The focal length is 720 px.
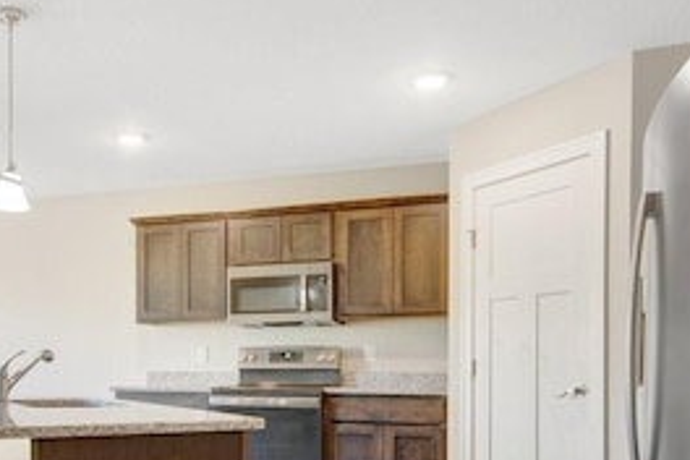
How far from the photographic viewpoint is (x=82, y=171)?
16.5ft

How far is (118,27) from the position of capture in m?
2.92

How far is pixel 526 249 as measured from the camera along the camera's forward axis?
12.7ft

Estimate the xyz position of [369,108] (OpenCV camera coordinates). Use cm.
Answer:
(9, -61, 405)

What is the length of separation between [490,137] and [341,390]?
171 centimetres

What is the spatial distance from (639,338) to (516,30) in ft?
4.97

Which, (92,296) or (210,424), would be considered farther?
(92,296)

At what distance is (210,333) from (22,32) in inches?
112

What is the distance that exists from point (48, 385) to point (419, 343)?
2957 mm

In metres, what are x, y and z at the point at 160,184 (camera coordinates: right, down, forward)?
(-1.43, -0.33, 5.48)

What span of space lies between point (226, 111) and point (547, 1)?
5.62 feet

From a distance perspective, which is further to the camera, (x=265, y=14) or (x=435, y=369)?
(x=435, y=369)

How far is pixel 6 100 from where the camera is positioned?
362 centimetres

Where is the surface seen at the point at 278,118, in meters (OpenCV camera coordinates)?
(-0.40, -0.59, 4.16)

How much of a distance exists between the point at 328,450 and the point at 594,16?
2743mm

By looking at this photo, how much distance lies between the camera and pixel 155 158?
4.80m

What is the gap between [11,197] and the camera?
8.92 ft

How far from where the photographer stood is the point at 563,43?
336cm

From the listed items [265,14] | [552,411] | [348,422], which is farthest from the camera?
[348,422]

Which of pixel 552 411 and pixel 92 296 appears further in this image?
pixel 92 296

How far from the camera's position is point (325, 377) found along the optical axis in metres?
4.93

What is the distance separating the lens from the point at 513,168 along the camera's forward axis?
13.0 feet

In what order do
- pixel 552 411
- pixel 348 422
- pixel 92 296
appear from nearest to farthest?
pixel 552 411 < pixel 348 422 < pixel 92 296
